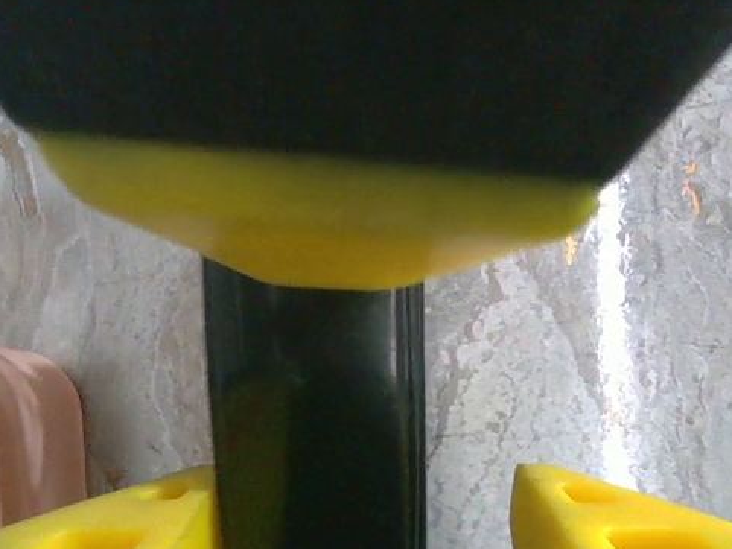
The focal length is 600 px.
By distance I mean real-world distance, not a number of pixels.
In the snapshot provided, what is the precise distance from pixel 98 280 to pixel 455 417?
9.0 cm

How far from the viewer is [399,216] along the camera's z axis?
42mm

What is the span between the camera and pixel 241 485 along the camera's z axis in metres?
0.071

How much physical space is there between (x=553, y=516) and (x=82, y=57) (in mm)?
70

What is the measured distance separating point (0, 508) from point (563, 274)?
12.1cm

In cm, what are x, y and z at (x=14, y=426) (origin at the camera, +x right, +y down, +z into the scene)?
(-6.2, 2.7, 10.5)

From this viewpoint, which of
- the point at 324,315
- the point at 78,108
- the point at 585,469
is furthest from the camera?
the point at 585,469

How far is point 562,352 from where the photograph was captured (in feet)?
0.453

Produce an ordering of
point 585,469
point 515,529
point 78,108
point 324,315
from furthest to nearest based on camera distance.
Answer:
point 585,469
point 515,529
point 324,315
point 78,108

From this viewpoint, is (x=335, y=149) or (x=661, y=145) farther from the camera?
(x=661, y=145)

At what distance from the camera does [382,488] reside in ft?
0.229

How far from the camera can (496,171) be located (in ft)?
0.127

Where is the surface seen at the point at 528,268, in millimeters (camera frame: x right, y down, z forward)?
(38, -1, 139)

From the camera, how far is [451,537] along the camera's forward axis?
0.445 feet

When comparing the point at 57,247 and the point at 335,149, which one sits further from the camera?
the point at 57,247

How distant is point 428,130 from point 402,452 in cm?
4.4

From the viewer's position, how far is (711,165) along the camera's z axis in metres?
0.140

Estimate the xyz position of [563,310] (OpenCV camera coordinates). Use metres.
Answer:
(0.046, 0.008, 0.139)

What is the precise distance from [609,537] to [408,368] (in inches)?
1.18

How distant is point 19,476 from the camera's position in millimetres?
105

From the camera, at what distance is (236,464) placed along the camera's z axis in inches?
2.75

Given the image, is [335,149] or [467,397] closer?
[335,149]
